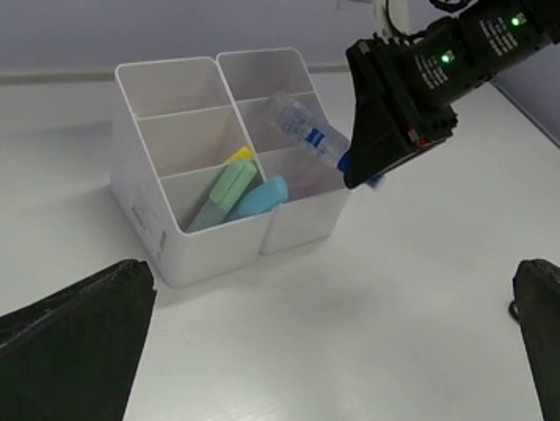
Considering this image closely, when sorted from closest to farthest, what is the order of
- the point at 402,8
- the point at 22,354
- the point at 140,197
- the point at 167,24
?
the point at 22,354 → the point at 402,8 → the point at 140,197 → the point at 167,24

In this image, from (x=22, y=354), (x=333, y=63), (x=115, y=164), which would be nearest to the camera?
(x=22, y=354)

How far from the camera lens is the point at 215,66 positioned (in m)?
0.579

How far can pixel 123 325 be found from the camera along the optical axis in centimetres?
13.9

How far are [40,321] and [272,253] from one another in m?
0.498

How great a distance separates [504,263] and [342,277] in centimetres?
20.7

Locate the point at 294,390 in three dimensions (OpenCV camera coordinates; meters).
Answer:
(0.012, 0.146, 0.502)

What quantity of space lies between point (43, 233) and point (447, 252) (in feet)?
1.332

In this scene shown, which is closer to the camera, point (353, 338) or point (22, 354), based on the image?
point (22, 354)

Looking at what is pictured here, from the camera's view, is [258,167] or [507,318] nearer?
[258,167]

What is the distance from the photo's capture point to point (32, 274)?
0.528m

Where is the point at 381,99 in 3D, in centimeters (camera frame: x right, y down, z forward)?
(8.1, -8.8, 48.0)

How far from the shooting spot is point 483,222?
2.367 ft

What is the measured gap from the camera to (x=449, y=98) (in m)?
0.468

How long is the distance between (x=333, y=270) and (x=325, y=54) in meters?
0.419

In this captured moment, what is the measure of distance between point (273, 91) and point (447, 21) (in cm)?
24.5

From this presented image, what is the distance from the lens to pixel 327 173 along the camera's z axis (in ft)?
2.041

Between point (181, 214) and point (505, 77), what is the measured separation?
0.734 m

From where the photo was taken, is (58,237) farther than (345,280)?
No

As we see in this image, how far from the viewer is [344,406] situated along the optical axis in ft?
1.648

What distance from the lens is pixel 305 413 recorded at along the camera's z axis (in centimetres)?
48.9

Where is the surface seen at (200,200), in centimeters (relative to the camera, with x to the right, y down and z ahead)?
(-6.8, -0.9, 55.1)

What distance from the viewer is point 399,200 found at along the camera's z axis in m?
0.712
